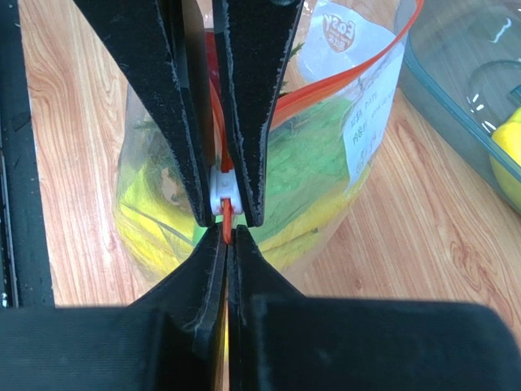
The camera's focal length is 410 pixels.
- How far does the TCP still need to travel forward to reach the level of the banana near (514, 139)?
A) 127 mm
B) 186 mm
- B
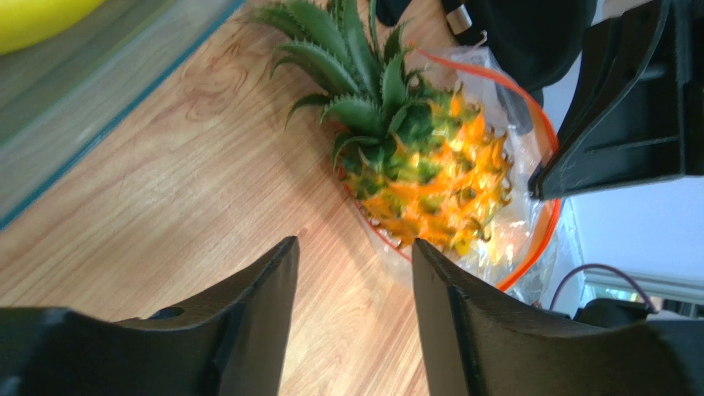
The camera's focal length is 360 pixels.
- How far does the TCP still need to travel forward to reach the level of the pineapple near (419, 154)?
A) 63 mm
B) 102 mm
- A
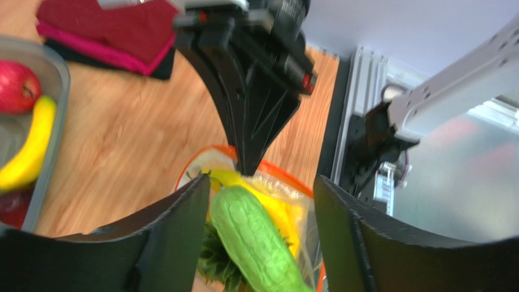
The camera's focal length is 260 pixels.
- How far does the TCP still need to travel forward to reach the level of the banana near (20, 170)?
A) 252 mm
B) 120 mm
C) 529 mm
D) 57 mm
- B
